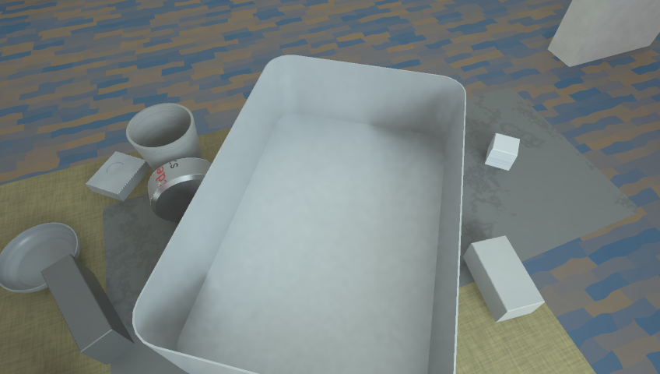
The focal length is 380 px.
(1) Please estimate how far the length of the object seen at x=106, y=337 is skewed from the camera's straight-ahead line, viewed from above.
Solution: 42 deg
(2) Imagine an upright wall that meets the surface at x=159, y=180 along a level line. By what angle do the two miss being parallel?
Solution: 61 deg
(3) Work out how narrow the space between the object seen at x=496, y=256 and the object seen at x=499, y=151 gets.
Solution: 13 cm
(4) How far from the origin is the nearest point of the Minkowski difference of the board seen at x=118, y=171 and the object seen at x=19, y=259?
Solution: 6 cm
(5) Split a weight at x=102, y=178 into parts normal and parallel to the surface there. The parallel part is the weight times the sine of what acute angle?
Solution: 0 deg
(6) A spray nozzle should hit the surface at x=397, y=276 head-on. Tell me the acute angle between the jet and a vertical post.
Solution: 0 deg
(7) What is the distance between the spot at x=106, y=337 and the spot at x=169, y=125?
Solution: 26 cm
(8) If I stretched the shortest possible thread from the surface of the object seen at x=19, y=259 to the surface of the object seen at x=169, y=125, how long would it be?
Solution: 11 cm
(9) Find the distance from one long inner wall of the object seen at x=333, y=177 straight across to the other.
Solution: 25 cm
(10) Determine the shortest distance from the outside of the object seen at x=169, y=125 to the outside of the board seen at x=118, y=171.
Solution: 3 cm
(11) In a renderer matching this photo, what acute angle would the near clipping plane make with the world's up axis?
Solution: 53 deg
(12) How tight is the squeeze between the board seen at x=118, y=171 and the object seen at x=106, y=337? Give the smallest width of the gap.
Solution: 10 cm
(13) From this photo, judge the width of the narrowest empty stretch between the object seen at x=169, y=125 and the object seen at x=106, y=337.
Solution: 13 cm
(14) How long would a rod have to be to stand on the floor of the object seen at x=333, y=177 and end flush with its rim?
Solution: 10 cm
